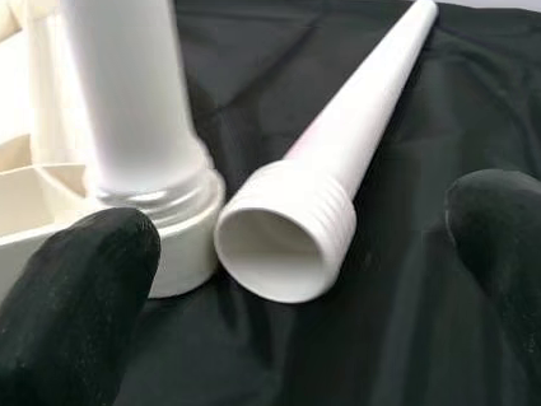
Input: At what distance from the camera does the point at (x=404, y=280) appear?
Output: 203 mm
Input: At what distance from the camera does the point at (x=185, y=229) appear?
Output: 197 mm
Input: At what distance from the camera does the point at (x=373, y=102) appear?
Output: 291 mm
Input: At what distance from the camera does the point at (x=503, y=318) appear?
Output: 83 mm
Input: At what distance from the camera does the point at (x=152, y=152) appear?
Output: 192 mm
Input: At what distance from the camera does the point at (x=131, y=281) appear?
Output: 88 mm
